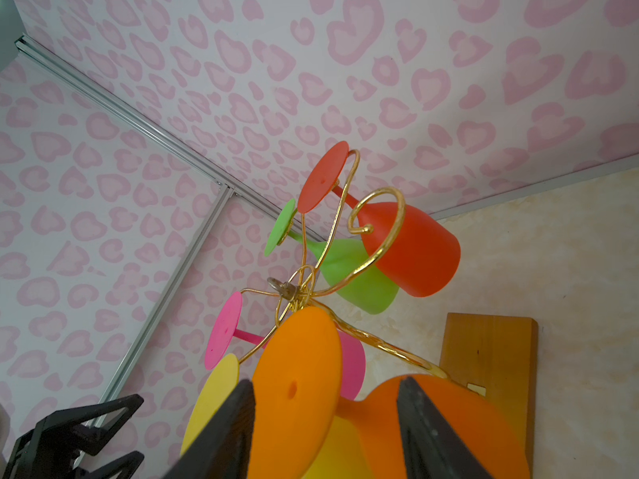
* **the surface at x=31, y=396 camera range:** 60 cm
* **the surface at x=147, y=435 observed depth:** 69 cm
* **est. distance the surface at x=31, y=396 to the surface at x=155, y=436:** 28 cm
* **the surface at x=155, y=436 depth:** 70 cm
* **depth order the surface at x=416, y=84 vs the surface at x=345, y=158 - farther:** The surface at x=416, y=84
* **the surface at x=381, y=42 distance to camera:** 38 cm
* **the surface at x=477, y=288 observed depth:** 44 cm
